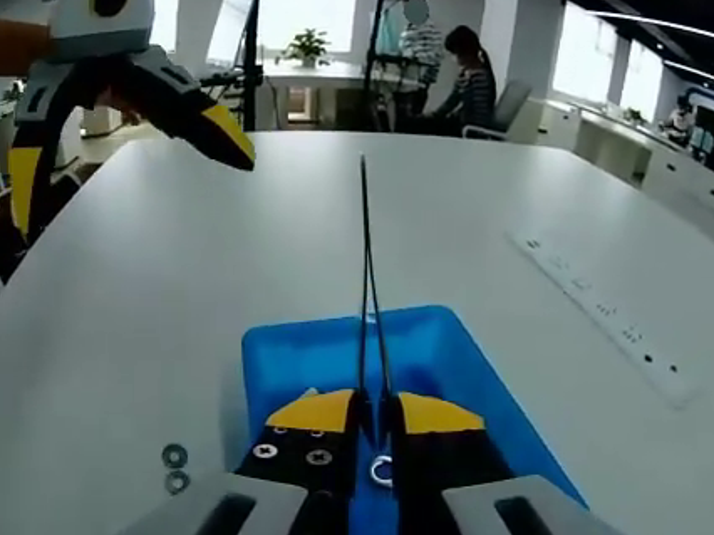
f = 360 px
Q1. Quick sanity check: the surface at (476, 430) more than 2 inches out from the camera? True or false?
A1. True

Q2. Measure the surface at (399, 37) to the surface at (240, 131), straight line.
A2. 74.1 inches

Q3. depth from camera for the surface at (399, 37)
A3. 64.5 inches

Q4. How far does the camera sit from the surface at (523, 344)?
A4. 10.1 inches

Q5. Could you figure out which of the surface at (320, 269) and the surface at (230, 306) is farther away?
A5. The surface at (320, 269)

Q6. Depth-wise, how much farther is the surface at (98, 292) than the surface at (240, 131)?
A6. 2.2 inches

